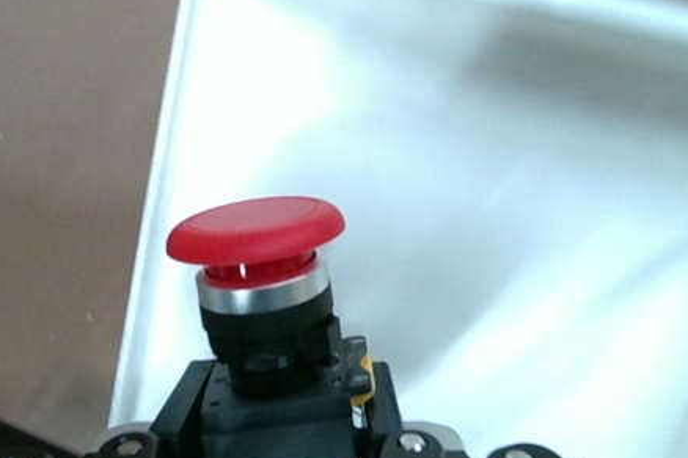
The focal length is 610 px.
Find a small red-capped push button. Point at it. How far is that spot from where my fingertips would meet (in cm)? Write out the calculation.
Where the fingertips would meet: at (287, 391), depth ≈ 16.4 cm
Small red-capped push button: at (255, 242), depth ≈ 12.8 cm
Ahead = object depth − fingertip depth = 12.8 − 16.4 = -3.6 cm
Right of the fingertips ≈ -0.4 cm
Down from the fingertips ≈ -4.5 cm
Straight-line distance = √(ahead² + right² + down²) = √((-3.6)² + (-0.4)² + (-4.5)²) = 5.8 cm
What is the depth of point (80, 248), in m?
0.331
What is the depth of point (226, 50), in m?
0.276
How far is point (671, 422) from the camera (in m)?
0.261
